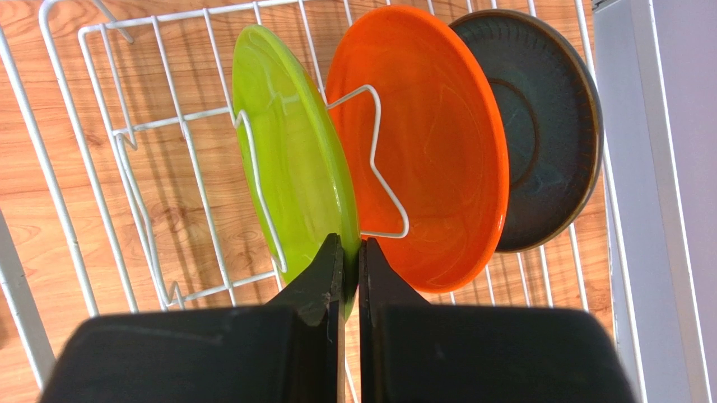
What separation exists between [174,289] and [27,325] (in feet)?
0.379

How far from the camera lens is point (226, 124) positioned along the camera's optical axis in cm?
24.9

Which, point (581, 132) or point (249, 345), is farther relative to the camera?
point (581, 132)

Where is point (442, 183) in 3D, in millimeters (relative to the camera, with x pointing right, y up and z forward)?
(42, 8, 170)

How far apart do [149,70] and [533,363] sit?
0.900ft

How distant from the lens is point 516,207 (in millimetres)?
200

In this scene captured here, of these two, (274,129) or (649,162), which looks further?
(649,162)

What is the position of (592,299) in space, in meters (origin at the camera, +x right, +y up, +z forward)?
(0.214, -0.089, 0.321)

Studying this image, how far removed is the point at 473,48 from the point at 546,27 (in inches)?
1.70

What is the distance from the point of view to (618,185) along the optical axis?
31.8 cm

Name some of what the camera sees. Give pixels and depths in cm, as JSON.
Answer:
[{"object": "orange plate", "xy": [429, 151], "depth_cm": 17.3}]

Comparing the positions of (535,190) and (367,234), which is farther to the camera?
(367,234)

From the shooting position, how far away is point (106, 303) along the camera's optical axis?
240 millimetres

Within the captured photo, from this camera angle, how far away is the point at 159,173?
242 mm

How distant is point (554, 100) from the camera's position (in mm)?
172

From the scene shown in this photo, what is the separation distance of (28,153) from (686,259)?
0.495 m

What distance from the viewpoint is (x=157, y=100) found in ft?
0.785

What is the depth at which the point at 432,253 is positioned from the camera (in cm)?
18.2
